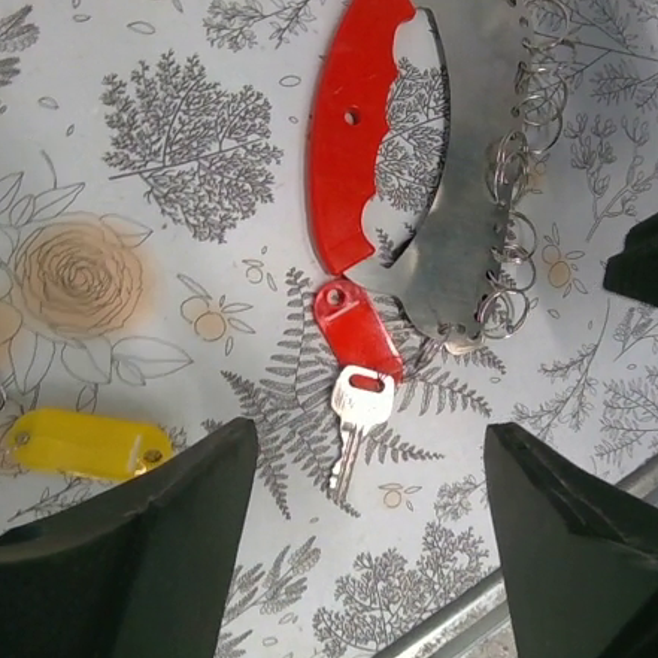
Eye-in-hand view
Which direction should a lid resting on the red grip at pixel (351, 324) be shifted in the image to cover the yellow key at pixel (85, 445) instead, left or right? Left.
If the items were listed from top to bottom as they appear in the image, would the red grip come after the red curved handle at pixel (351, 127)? Yes.
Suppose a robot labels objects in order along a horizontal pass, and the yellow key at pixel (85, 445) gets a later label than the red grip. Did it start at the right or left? Right.
